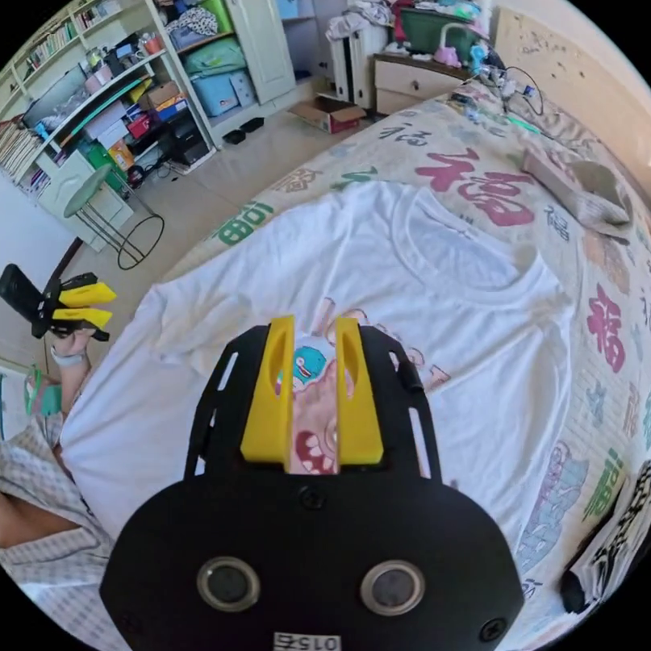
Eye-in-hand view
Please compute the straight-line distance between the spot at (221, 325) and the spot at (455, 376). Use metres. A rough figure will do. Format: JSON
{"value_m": 0.24}
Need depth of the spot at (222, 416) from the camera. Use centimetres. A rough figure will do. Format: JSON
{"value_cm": 7}
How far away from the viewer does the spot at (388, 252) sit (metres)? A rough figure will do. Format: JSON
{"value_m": 0.24}
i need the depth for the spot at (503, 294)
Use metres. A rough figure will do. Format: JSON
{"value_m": 0.20}
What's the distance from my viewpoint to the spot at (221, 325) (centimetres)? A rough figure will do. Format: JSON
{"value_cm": 23}
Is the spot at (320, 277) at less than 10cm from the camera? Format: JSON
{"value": false}
